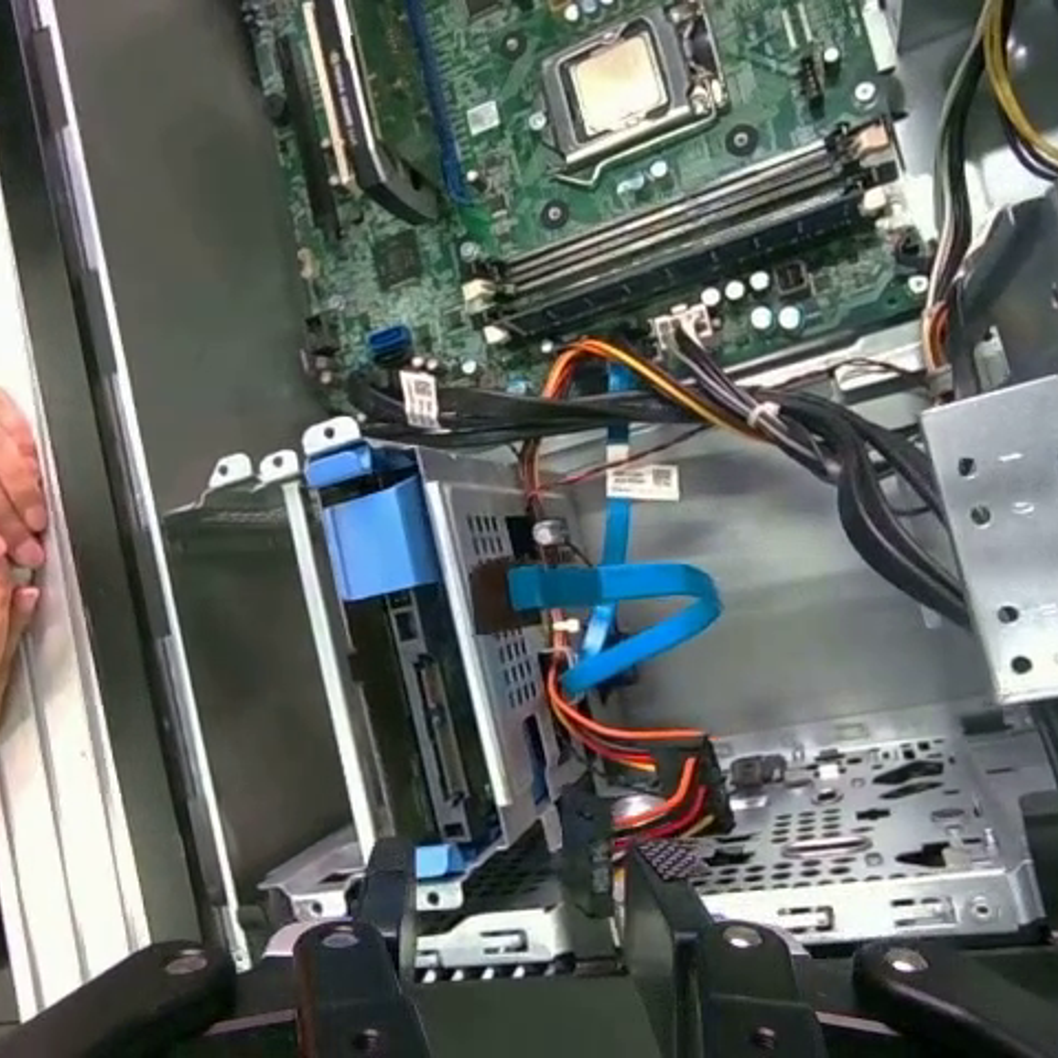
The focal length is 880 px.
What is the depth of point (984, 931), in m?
0.171
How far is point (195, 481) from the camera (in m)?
0.280
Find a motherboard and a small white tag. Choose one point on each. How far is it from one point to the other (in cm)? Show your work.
Motherboard: at (521, 177), depth ≈ 36.8 cm
Small white tag: at (629, 483), depth ≈ 30.8 cm
Offset in the image plane ≈ 13.8 cm
Depth offset = 36.8 − 30.8 = 6.0 cm
Total distance = √(offset in the image plane² + depth offset²) = √(13.8² + 6.0²) = 15.0 cm
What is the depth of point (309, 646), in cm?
34.5
